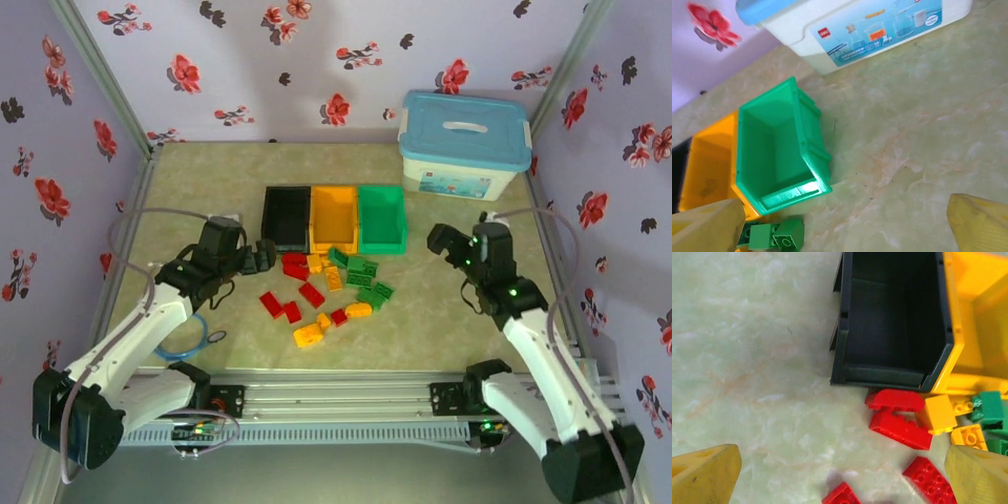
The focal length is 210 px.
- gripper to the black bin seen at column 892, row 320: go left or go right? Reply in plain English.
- Hmm, right.
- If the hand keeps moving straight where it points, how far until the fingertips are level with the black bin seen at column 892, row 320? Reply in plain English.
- Roughly 23.2 centimetres ahead of the tips.
